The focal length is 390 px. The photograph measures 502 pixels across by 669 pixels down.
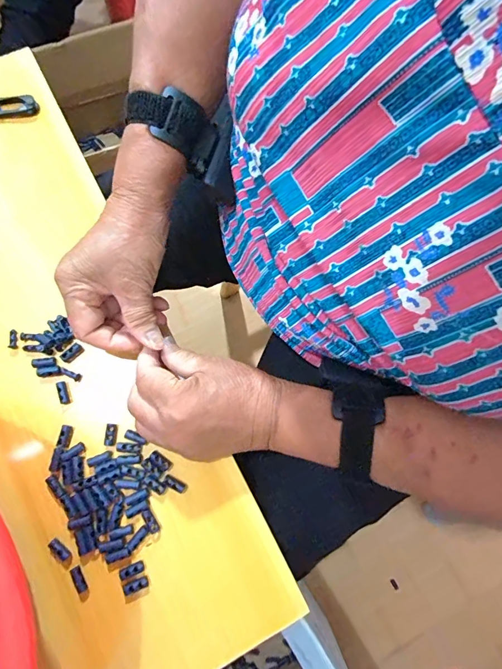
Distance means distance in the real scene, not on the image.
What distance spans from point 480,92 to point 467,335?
0.102 meters

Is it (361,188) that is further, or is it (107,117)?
(107,117)

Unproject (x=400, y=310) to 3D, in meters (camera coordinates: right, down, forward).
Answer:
(0.081, -0.013, 0.210)

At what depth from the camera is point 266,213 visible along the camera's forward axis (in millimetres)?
264

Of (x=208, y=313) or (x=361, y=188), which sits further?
(x=208, y=313)

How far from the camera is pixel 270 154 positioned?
0.223 metres

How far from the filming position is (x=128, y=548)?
0.303 metres

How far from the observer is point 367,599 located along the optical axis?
0.761 metres

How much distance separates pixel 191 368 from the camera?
30.4 centimetres

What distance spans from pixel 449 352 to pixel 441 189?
0.081 metres

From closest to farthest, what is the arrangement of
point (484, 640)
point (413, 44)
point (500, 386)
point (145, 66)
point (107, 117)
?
point (413, 44)
point (500, 386)
point (145, 66)
point (484, 640)
point (107, 117)

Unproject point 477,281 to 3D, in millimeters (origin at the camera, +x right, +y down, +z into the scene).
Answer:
(101, -23, 171)

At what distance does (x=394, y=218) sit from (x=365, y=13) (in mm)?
84

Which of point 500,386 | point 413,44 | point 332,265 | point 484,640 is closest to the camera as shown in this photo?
point 413,44

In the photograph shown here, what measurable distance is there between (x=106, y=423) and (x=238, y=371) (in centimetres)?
12.4

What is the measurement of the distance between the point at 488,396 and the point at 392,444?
77 mm

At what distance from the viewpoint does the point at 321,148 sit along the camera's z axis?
19.7 cm

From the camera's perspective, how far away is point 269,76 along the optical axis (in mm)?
196

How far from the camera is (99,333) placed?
30.1 cm

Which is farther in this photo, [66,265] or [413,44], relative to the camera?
[66,265]

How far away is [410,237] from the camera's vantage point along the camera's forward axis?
18.8 centimetres

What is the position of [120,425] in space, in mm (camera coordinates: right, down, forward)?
(-110, 77, 325)
